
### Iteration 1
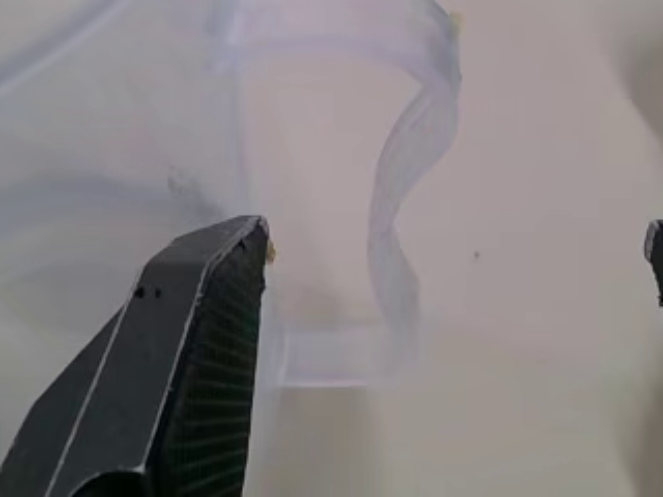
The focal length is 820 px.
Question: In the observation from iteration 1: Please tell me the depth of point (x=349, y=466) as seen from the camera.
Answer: 6.2 inches


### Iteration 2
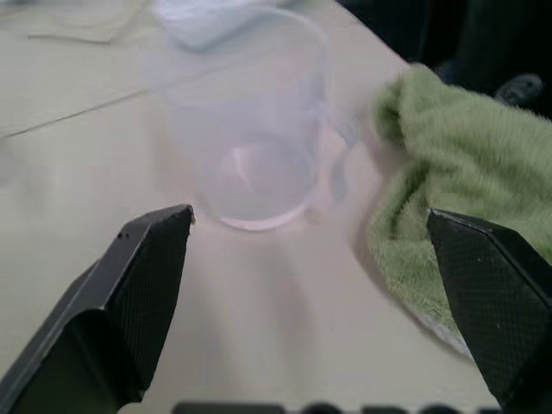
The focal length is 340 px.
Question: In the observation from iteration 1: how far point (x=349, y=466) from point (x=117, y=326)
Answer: 3.8 inches

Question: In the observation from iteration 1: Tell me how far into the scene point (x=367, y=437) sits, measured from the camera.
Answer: 6.3 inches

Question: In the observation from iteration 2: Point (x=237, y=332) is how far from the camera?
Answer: 7.1 inches

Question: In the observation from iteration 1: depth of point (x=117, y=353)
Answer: 2.6 inches

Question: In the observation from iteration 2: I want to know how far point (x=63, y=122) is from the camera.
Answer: 11.9 inches

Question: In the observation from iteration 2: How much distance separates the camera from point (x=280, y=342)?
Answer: 7.0 inches

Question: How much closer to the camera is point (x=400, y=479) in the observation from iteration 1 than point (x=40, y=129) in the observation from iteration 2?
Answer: 5.5 inches

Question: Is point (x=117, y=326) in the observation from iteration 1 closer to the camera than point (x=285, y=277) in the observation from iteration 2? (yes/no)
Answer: yes

